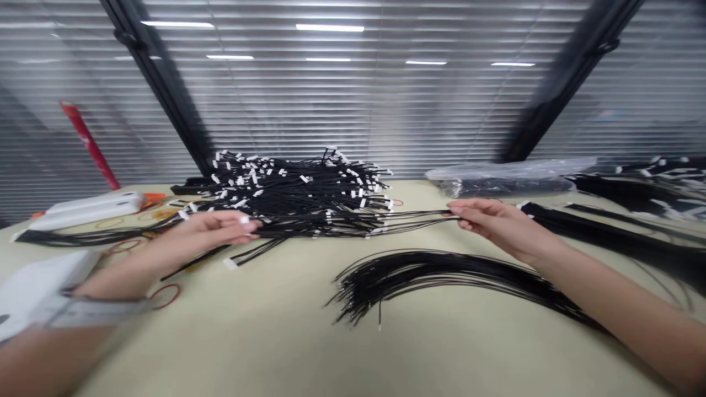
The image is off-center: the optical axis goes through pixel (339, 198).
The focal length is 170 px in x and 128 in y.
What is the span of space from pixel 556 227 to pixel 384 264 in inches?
15.44

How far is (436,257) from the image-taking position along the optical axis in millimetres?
283

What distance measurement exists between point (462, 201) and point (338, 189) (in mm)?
262

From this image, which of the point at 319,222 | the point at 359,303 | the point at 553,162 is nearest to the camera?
the point at 359,303

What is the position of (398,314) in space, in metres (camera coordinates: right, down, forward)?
(0.069, 0.180, 0.202)

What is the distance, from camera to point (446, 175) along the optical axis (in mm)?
486

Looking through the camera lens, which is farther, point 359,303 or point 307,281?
point 307,281

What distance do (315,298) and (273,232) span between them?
173 millimetres

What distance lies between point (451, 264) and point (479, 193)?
31.2 cm

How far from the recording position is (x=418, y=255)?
28.6 centimetres

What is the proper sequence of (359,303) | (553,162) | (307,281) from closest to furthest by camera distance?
1. (359,303)
2. (307,281)
3. (553,162)

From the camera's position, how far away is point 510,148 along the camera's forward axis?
0.578m

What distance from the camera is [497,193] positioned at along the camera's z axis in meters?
0.456

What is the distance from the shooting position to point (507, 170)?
462mm

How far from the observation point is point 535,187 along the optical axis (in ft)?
1.472

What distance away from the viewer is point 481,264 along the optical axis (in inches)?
10.63

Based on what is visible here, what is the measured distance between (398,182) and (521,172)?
0.308 meters

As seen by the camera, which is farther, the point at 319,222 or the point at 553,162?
the point at 553,162

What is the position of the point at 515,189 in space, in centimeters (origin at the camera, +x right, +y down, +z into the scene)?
(45.4, -2.8, 44.5)

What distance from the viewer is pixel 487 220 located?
218 mm

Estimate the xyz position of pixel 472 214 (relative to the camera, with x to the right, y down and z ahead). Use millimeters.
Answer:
(179, 31, 234)

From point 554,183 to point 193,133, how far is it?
1.019 meters
